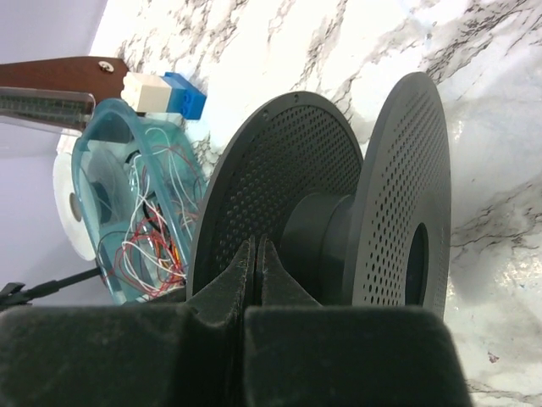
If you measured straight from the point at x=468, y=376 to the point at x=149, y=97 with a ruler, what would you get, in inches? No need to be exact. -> Approximately 16 inches
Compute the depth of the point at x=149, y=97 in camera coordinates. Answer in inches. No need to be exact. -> Approximately 14 inches
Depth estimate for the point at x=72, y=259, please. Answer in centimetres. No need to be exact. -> Approximately 75 centimetres
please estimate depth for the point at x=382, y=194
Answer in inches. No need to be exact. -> Approximately 5 inches
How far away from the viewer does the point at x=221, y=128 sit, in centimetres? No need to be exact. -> Approximately 40 centimetres
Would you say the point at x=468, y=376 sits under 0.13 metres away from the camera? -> No
